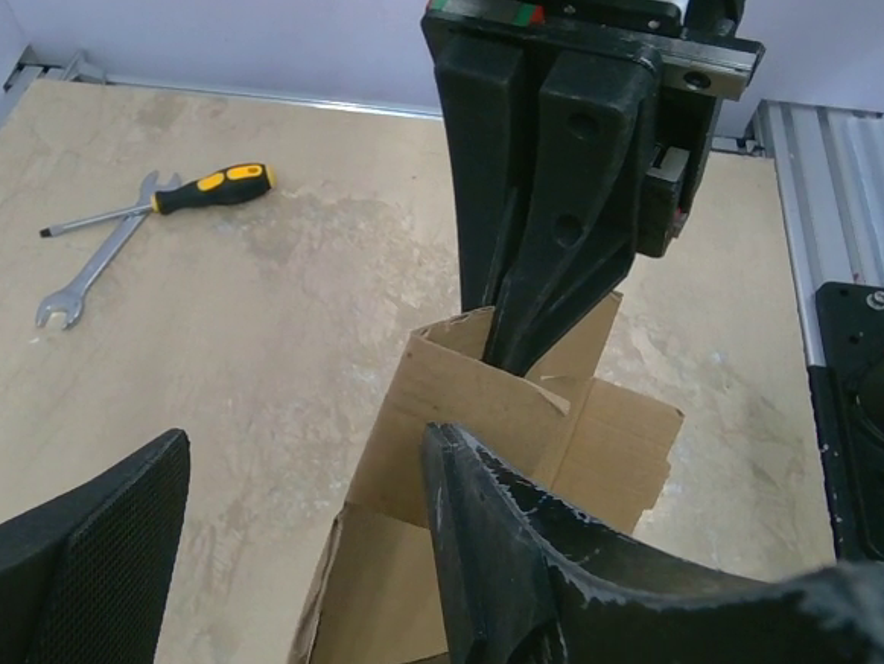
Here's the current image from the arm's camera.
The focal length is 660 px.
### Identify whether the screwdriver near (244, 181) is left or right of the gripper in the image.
Easy: left.

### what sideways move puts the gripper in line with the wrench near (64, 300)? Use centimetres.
21.6 cm left to line up with the wrench near (64, 300).

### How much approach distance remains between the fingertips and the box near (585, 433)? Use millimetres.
That'd be 111 mm.

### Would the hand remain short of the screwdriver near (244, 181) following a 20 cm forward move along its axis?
yes

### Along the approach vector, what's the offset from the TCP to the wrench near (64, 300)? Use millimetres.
Roughly 276 mm ahead of the tips.

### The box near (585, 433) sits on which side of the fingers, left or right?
Right, judging by the image.

